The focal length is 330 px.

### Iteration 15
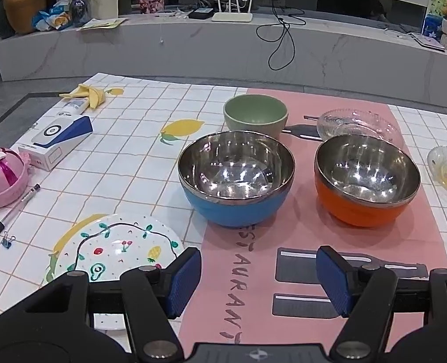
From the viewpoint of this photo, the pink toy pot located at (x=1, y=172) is 37.8 cm away.
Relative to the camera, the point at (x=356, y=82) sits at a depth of 147.8 cm.
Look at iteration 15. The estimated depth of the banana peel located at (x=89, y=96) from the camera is 60.0 cm.
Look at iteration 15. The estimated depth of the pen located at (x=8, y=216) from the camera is 38.8 cm.

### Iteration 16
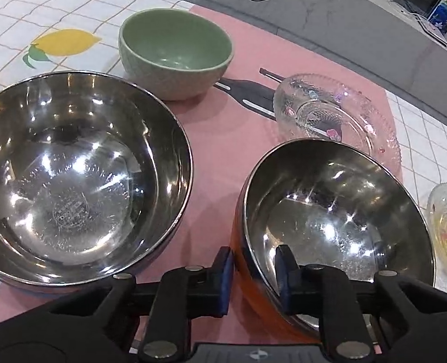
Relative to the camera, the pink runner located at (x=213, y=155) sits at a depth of 25.7 cm.
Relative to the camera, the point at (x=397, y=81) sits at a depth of 130.3 cm.
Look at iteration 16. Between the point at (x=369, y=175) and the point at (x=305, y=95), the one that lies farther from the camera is the point at (x=305, y=95).
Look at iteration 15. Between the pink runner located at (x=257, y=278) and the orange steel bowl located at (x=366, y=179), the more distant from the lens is the orange steel bowl.
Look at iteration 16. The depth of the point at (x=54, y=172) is 16.3 cm.
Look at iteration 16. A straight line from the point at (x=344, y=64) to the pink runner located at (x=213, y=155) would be 123.8 cm long.
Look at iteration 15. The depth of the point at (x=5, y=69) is 181.2 cm.
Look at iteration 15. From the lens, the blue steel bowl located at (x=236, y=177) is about 37.9 cm away.
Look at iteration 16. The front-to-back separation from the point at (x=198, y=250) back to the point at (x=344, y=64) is 106.4 cm.
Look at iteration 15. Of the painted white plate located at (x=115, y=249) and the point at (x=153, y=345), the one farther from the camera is the painted white plate located at (x=115, y=249).
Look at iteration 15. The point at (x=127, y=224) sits 36.8 cm from the camera.
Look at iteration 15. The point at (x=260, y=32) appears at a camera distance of 141.7 cm.
